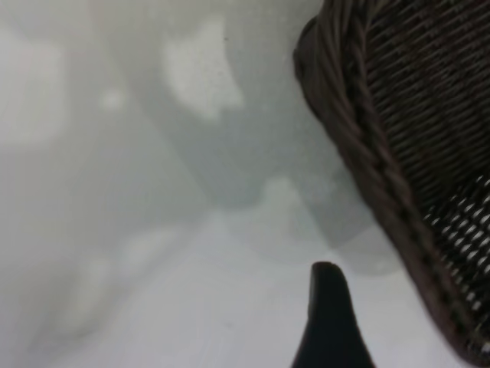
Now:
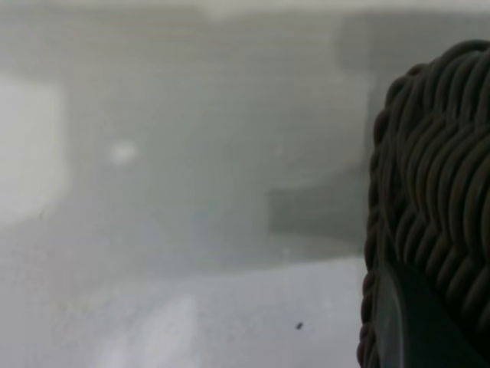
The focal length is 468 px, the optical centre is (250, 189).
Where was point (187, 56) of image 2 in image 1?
out of view
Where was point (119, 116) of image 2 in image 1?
out of view
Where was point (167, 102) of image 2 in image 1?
out of view
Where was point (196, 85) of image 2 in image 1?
out of view
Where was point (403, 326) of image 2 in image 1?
on the gripper
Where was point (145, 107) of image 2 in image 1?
out of view
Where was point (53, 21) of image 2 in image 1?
out of view
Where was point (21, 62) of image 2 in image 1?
out of view
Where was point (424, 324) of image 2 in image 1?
on the gripper
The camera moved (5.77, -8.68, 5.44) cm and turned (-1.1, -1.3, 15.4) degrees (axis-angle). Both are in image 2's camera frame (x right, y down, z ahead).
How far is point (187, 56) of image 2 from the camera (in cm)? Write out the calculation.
In image 1: out of view, so can't triangulate
Estimated depth ≈ 20.3 cm
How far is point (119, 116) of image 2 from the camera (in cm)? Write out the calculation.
In image 1: out of view, so can't triangulate
Estimated depth ≈ 19.9 cm
